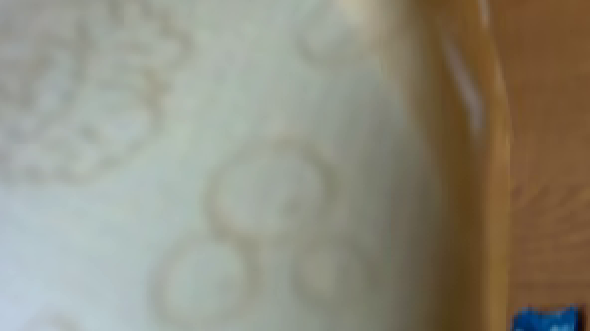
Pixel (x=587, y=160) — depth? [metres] It's 0.461m away.
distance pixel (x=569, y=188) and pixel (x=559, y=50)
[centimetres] I'd say 12.0cm.
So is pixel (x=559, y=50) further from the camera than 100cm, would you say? no
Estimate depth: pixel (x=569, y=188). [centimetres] 47.1cm, roughly.
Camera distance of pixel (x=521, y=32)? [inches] I'd say 22.0in.
